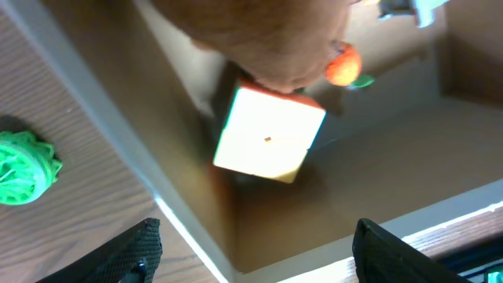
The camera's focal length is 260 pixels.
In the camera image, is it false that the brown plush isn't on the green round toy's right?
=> yes
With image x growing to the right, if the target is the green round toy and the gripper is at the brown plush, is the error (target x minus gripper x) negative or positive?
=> negative
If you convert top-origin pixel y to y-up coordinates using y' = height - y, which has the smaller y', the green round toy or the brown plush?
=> the green round toy
